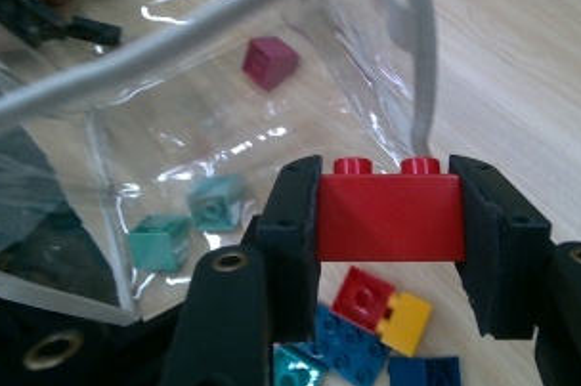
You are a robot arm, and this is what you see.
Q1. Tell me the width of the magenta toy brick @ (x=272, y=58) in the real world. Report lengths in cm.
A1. ~4.0 cm

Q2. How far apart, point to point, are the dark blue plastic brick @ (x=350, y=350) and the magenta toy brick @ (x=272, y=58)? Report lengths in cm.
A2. ~22.3 cm

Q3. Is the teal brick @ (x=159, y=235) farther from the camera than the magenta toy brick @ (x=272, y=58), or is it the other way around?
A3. The magenta toy brick

